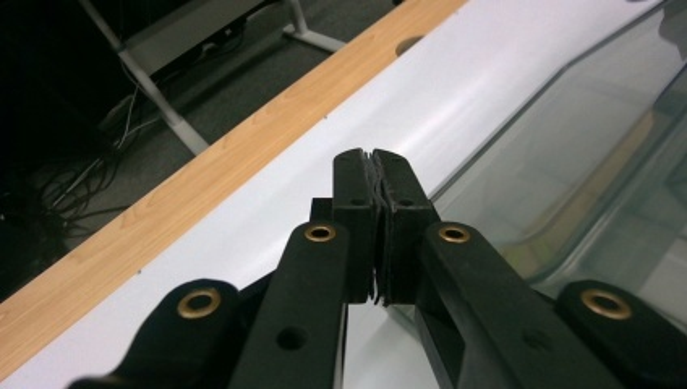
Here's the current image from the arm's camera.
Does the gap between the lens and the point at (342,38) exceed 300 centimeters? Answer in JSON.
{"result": false}
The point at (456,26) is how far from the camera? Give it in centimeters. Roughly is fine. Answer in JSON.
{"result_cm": 37}
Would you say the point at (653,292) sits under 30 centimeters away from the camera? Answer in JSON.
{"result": true}
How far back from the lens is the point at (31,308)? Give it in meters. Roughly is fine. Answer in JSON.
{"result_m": 0.30}
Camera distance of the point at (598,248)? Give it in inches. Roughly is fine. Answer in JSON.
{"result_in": 8}
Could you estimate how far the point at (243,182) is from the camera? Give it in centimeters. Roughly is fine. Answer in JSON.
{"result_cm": 33}
